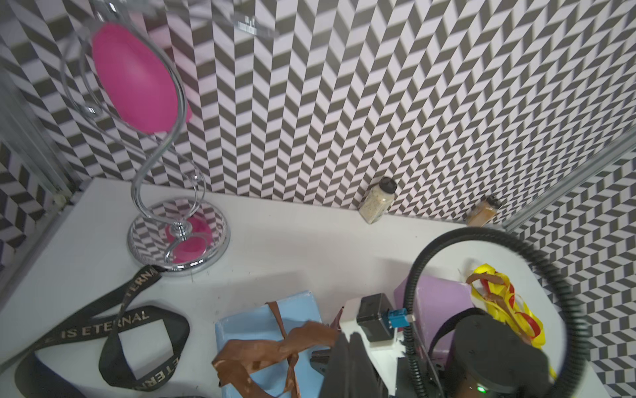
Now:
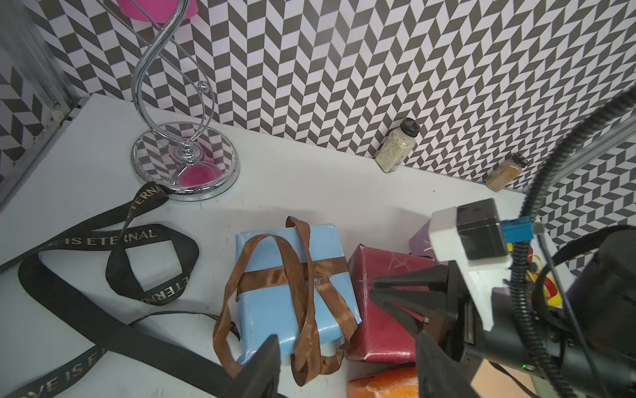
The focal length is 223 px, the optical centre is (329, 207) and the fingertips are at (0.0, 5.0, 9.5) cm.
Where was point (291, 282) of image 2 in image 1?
[271, 363]
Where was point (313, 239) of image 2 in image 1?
[287, 315]
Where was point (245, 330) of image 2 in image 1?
out of view
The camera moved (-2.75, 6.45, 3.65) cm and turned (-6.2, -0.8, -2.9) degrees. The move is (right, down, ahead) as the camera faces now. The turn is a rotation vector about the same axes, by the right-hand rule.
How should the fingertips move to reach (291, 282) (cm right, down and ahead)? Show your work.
Same point in image 1: (271, 363)
Lens distortion: small, but non-square pixels can throw off triangulation
Estimated depth ≈ 26.5 cm
Right of the camera ≈ -4.6 cm
Down from the camera ≈ 8.3 cm
From the fingertips = (right, down, depth) − fingertips = (-4.6, 8.3, 26.5) − (0.0, 5.0, 9.5) = (-4.6, 3.3, 17.0) cm
Between the fingers? no
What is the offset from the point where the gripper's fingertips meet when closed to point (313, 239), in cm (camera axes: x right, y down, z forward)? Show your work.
Same point in image 1: (287, 315)
Lens distortion: small, but non-square pixels can throw off triangulation
Estimated depth ≈ 31.1 cm
Right of the camera ≈ -2.3 cm
Down from the camera ≈ 4.3 cm
From the fingertips = (right, down, depth) − fingertips = (-2.3, 4.3, 31.1) − (0.0, 5.0, 9.5) = (-2.3, -0.7, 21.6) cm
Between the fingers? no
